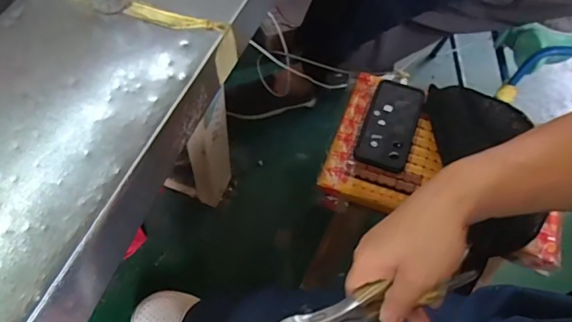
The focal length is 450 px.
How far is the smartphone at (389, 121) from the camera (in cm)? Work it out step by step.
Edge pixels: (402, 84), (376, 167)
Actual span across the line of sight: about 13.9 cm
Span in pixels = sqrt((402 - 376)^2 + (167 - 84)^2) = 87 px
Distance = focal length * actual span / span in pixels = 450 * 13.9 / 87 = 71.9 cm
